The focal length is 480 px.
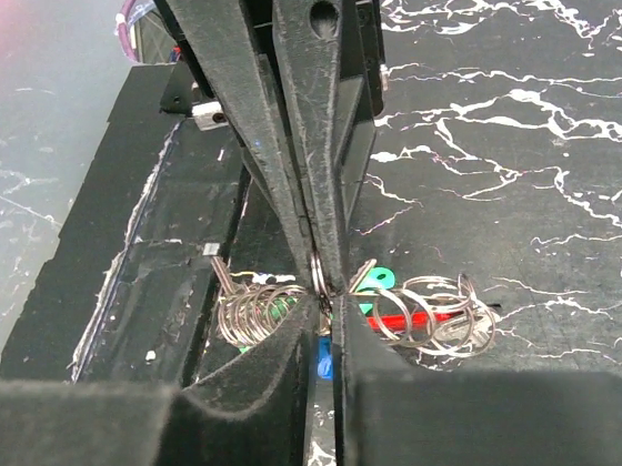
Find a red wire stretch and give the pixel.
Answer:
(439, 318)

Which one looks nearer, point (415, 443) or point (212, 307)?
point (415, 443)

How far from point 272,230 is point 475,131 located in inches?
6.04

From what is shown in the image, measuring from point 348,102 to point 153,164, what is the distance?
236mm

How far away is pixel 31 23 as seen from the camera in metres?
0.493

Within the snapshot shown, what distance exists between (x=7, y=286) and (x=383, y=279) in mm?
247

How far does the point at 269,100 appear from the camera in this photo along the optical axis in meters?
0.141

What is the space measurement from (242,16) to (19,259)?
0.928 ft

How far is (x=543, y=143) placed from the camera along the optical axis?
30.8 cm

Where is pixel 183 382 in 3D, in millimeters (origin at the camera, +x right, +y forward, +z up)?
(-71, 275, -84)

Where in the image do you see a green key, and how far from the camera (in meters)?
[380,280], 0.279 meters

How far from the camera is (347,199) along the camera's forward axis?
0.172 metres

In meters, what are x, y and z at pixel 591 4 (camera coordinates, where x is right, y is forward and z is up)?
(0.222, 0.367, 0.181)

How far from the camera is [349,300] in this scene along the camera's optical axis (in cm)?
13.6

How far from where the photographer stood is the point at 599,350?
0.773ft

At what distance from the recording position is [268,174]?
5.64 inches

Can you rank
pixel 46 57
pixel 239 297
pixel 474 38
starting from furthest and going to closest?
1. pixel 46 57
2. pixel 474 38
3. pixel 239 297

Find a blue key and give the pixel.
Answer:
[325, 358]

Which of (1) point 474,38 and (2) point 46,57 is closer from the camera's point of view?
(1) point 474,38

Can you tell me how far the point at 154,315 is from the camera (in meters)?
0.300
